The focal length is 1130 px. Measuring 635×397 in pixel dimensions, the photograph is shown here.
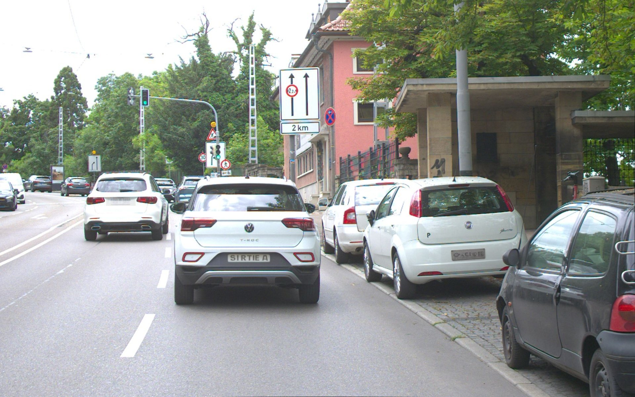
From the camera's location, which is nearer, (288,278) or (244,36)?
(288,278)

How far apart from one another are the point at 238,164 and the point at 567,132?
1674 inches

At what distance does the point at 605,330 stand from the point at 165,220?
812 inches

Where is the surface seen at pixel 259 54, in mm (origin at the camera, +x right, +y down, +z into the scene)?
(-3792, -9498, 77268)

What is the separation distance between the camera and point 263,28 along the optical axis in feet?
252

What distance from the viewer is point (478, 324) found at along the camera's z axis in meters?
12.1

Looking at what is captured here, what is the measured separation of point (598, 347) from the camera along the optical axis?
7.13m

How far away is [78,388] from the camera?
841cm

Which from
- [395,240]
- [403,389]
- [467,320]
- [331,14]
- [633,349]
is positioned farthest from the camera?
[331,14]

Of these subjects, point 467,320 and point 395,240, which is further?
point 395,240

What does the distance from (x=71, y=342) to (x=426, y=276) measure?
4775mm

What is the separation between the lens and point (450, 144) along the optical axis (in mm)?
25024

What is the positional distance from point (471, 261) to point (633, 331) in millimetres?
7267

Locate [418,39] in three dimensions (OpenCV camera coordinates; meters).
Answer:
(2.68, -4.02, 29.54)

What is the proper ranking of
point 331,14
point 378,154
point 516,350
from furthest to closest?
point 331,14 > point 378,154 > point 516,350

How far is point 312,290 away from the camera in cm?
1274

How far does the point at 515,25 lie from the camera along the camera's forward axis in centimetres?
2824

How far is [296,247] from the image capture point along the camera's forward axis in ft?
41.8

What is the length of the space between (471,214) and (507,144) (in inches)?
580

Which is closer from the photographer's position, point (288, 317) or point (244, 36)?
point (288, 317)

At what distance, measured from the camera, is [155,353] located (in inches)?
402

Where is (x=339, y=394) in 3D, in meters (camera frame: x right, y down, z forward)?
(0.17, 1.46, 8.33)

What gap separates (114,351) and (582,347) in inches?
184
